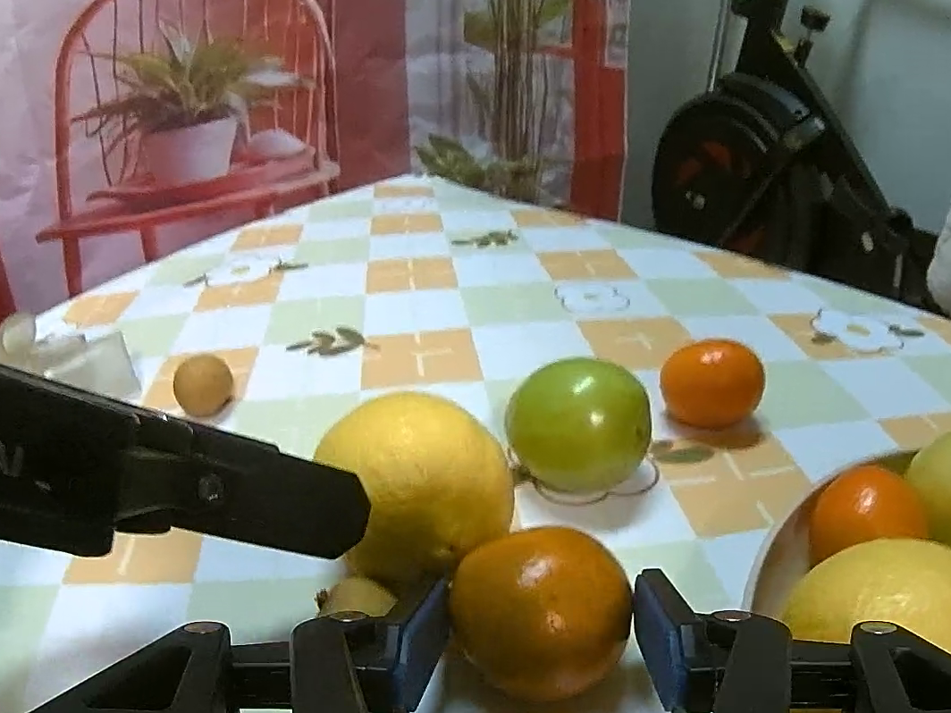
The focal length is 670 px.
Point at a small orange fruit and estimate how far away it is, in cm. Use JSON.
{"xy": [714, 380], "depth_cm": 25.1}
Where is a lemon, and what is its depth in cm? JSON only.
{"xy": [436, 476], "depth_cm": 16.5}
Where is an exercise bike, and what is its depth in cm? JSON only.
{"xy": [759, 170], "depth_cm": 111.4}
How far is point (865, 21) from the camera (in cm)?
108.3
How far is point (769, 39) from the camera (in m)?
1.01
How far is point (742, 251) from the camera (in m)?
1.25
